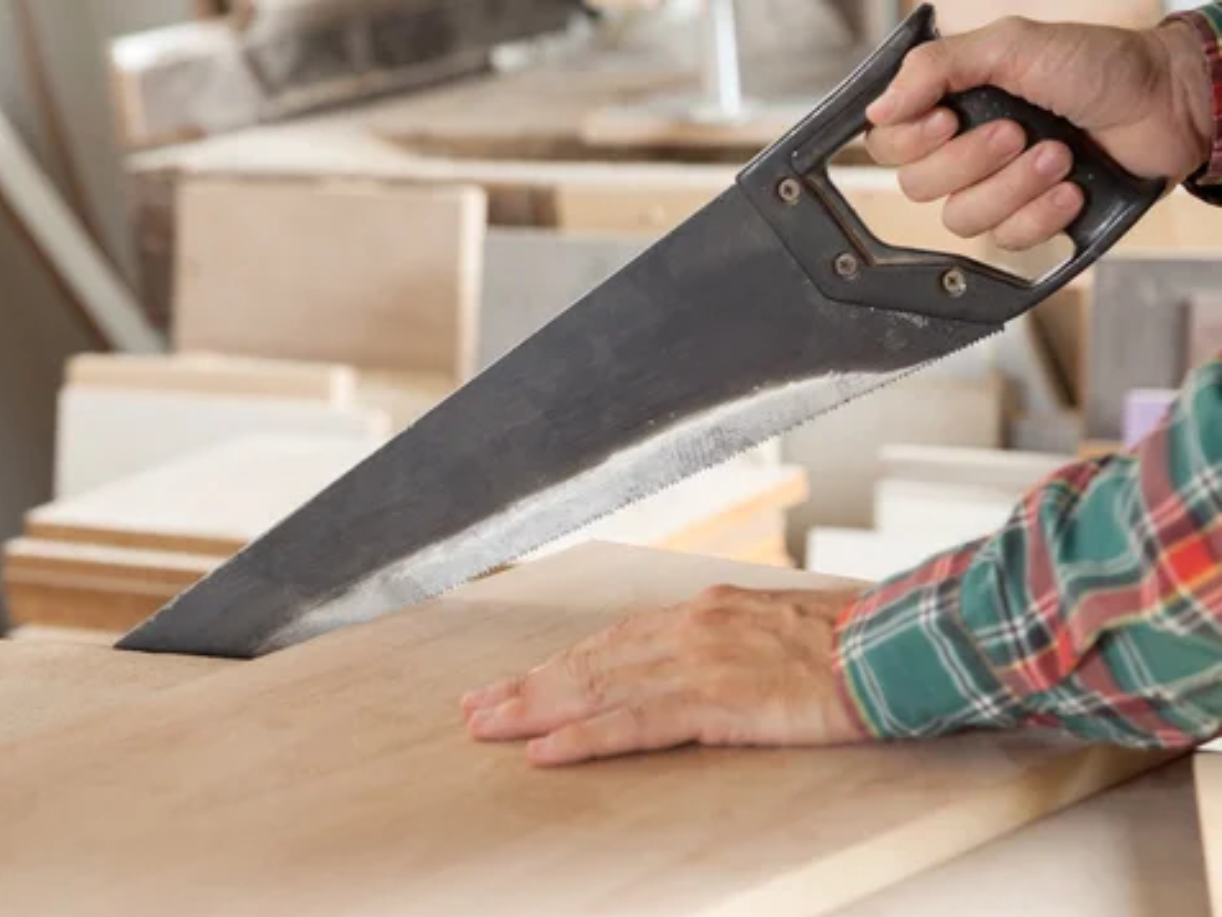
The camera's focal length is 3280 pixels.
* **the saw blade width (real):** 0.09 m
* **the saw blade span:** 0.47 m
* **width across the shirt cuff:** 0.07 m
